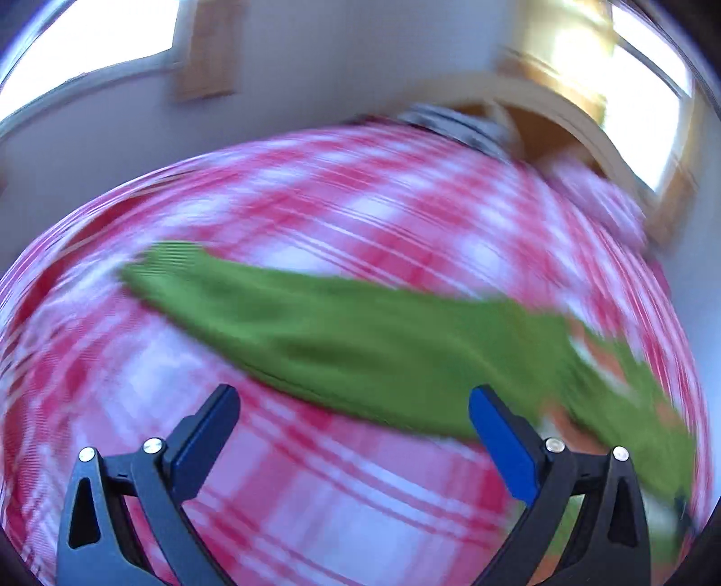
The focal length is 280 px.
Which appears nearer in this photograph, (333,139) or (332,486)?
(332,486)

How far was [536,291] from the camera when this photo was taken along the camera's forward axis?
0.948ft

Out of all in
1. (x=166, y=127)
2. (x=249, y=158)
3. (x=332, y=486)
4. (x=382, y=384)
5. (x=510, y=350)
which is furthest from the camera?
(x=166, y=127)

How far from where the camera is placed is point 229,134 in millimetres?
1087

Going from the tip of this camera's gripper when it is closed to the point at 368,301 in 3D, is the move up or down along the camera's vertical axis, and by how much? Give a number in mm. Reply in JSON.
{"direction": "up", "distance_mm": 41}

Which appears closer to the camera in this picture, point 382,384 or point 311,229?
point 382,384

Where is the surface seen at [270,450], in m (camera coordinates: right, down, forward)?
(-0.045, 0.078, 0.132)

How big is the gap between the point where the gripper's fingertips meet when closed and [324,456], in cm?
5.0

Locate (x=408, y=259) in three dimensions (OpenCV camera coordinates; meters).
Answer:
(0.059, -0.052, 0.283)

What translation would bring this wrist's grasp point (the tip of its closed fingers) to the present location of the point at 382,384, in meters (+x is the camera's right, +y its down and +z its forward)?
(0.019, 0.014, 0.041)

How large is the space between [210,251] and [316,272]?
0.352 feet

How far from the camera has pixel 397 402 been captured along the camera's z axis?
16.4 cm

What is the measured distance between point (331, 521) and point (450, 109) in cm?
184.8

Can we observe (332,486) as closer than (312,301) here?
Yes

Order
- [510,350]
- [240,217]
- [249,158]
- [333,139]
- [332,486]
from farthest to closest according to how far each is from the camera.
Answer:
[333,139] > [249,158] > [240,217] > [510,350] > [332,486]

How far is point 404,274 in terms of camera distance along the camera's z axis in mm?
265

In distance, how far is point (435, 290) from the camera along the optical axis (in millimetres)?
256

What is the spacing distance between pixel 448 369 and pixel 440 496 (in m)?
0.091

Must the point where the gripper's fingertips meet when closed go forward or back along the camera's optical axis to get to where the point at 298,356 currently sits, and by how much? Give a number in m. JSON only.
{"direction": "forward", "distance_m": 0.042}

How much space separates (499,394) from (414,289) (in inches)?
4.79

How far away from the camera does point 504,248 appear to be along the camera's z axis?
0.347 metres

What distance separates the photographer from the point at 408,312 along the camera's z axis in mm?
224

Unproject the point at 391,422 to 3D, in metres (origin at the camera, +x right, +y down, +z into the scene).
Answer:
(0.024, 0.069, 0.156)

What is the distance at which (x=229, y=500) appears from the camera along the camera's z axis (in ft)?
0.349

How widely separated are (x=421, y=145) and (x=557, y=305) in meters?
0.784

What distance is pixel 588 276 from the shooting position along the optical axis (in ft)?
1.237

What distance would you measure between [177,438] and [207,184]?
398 mm
